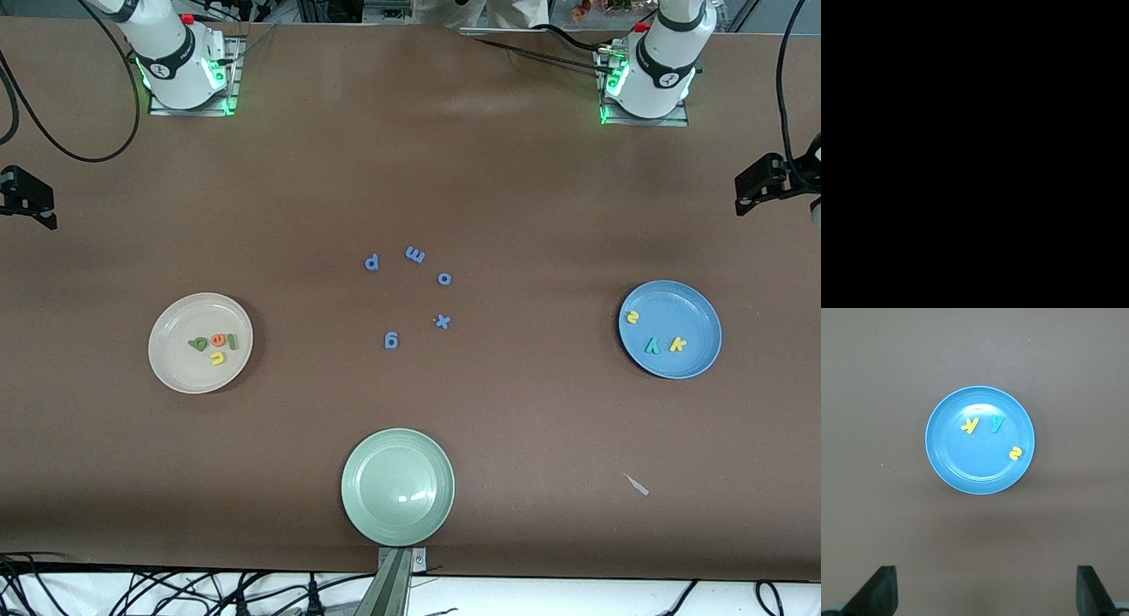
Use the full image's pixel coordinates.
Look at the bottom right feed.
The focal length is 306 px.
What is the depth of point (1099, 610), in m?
0.11
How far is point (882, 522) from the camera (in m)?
0.60
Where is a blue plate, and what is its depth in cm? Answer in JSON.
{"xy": [965, 465], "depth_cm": 57.4}
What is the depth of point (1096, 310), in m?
0.54
